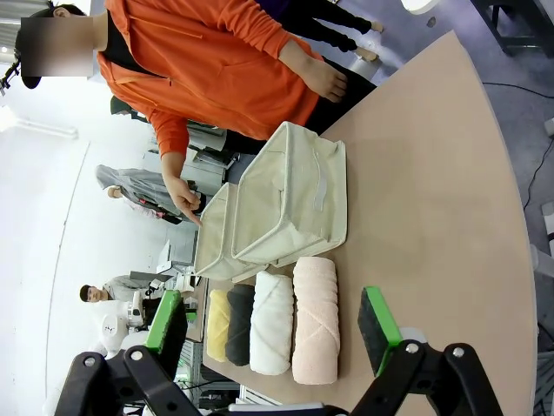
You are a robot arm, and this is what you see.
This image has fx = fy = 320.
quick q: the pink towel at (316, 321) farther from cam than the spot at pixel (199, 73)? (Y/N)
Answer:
N
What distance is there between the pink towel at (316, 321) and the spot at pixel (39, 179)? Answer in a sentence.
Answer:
The Euclidean distance from the pink towel at (316, 321) to the spot at pixel (39, 179) measures 5.29 m.
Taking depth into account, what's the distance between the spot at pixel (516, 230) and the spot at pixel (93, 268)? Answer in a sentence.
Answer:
A string stretched from the spot at pixel (516, 230) to the spot at pixel (93, 268) would measure 5.24 m.
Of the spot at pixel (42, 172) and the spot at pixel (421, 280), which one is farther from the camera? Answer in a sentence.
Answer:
When the spot at pixel (421, 280) and the spot at pixel (42, 172) are compared by camera distance, the farther is the spot at pixel (42, 172).
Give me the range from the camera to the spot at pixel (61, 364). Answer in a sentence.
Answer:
The spot at pixel (61, 364) lies at roughly 3.65 m from the camera.
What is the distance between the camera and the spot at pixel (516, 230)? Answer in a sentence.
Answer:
The range from the camera to the spot at pixel (516, 230) is 0.28 m.
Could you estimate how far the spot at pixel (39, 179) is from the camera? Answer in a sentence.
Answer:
Relative to the camera, the spot at pixel (39, 179) sits at a depth of 4.04 m.
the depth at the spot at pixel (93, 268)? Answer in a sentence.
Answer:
The distance from the camera to the spot at pixel (93, 268) is 4.36 m.
